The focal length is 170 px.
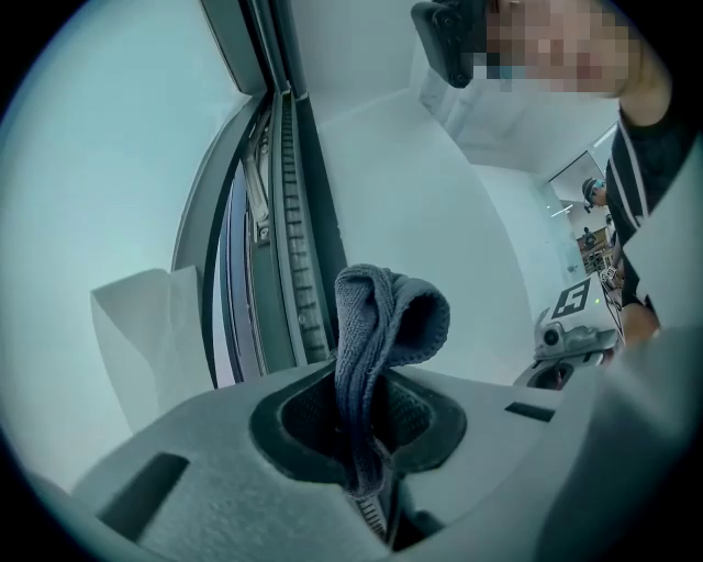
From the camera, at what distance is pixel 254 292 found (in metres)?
0.156

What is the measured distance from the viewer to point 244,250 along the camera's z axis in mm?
173

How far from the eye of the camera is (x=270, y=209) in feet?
0.471

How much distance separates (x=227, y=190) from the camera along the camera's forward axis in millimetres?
141

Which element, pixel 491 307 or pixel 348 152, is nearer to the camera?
pixel 491 307

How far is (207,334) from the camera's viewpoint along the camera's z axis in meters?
0.111

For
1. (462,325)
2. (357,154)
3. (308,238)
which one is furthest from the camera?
(357,154)

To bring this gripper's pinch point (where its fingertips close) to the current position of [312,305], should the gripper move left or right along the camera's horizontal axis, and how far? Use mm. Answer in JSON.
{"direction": "left", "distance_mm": 39}

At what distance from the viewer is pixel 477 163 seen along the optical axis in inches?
59.70

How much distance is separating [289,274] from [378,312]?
0.273ft

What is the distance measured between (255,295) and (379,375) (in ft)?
0.464

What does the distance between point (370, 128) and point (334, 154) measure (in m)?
0.095

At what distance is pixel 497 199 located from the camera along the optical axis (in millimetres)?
1391

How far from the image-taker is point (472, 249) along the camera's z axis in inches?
7.58

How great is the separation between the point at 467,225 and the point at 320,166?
22.1cm

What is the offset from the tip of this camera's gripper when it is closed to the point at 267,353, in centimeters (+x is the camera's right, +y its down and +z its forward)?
(-8.9, 1.7, 3.3)

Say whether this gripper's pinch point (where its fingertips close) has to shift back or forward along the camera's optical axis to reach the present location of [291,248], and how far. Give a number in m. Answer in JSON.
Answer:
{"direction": "forward", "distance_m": 0.023}

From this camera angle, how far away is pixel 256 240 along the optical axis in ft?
0.505

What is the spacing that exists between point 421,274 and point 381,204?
10.3cm

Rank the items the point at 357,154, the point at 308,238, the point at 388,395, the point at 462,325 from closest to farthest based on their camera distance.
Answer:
1. the point at 388,395
2. the point at 308,238
3. the point at 462,325
4. the point at 357,154

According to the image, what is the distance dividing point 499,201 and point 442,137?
1.983 meters

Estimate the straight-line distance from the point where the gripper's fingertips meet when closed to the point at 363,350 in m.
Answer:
0.042

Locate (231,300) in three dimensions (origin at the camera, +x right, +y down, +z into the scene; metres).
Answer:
(-0.139, 0.022, 0.167)

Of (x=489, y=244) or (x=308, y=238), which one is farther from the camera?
(x=489, y=244)

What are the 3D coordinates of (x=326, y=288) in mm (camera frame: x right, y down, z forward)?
(-24, 7, 159)

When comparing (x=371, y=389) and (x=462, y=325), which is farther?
(x=462, y=325)

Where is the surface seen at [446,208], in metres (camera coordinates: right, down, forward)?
(0.133, -0.103, 0.203)
